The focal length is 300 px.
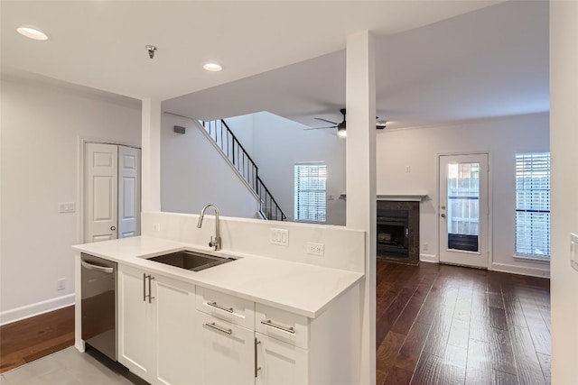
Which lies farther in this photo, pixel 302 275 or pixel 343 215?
pixel 343 215

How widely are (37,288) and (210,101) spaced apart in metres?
2.93

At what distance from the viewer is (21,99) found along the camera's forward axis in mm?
3111

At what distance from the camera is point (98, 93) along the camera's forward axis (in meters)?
3.55

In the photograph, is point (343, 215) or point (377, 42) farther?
point (343, 215)

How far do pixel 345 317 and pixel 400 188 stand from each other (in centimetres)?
475

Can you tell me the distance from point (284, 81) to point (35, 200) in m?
3.02

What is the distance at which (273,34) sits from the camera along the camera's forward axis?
72.0 inches

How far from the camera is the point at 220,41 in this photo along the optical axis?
191 cm

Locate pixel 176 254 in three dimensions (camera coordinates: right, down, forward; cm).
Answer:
(-95, 53, 250)

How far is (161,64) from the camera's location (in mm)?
2283

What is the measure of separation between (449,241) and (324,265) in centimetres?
449

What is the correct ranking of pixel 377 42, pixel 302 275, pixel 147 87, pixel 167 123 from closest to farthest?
pixel 302 275 < pixel 377 42 < pixel 147 87 < pixel 167 123

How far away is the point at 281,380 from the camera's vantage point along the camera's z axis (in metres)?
1.36

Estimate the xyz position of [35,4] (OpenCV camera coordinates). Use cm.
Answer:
(-131, -98, 153)

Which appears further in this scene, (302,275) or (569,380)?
(302,275)

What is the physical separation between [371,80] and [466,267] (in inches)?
188

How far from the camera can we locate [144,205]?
10.3 ft

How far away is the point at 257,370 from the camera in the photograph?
144 centimetres

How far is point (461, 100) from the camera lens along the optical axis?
3.88m

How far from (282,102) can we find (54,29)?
2584 mm

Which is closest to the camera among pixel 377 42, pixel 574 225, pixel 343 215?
pixel 574 225

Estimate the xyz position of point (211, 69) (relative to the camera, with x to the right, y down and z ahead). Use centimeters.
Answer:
(-62, -99, 238)
